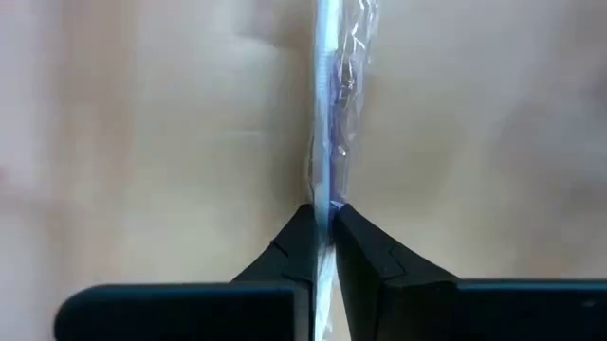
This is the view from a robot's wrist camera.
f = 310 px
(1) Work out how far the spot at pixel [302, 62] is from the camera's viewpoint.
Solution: 9.6 cm
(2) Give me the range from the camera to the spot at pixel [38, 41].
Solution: 9.4 cm
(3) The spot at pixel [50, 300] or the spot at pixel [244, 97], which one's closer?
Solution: the spot at pixel [244, 97]
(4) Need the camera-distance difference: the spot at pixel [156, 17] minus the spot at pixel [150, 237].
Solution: -2.6 cm
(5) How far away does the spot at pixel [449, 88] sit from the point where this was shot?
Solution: 9.8 cm
